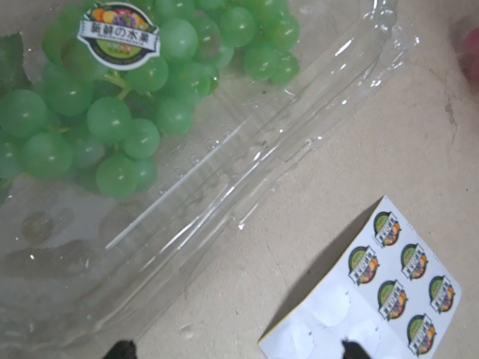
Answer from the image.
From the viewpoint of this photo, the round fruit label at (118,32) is 11.0 centimeters away.
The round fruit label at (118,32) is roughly 2.1 centimeters across.
